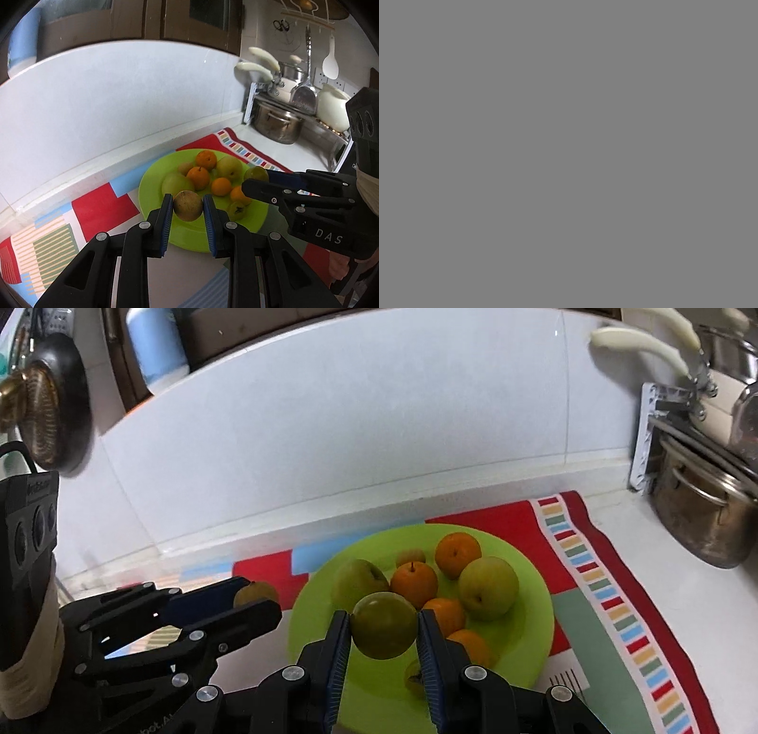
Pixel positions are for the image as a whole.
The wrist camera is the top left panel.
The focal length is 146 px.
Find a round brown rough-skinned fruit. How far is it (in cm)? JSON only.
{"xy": [188, 205], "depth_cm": 11.0}
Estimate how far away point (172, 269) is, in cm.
14.7
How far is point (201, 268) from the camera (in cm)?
15.0
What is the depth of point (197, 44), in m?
0.304
